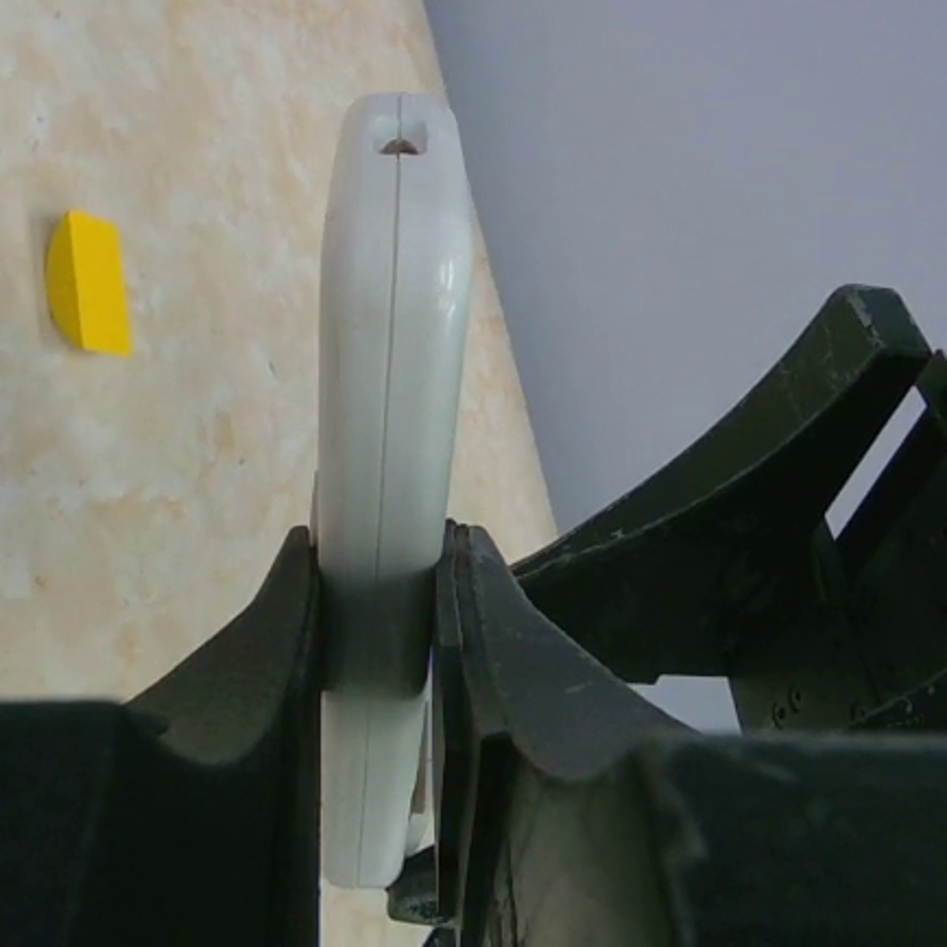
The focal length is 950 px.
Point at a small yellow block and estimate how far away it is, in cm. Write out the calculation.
Location: (90, 313)
Edge pixels: (76, 211), (93, 350)
Apparent size = √((93 - 76)² + (350 - 211)²) = 140 px
Physical size ≈ 5.2 cm
Distance = focal length × physical size / apparent size = 950 × 5.2 / 140 = 35.3 cm
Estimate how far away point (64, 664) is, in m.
0.316
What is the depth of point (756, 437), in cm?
17.7
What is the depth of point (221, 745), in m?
0.072
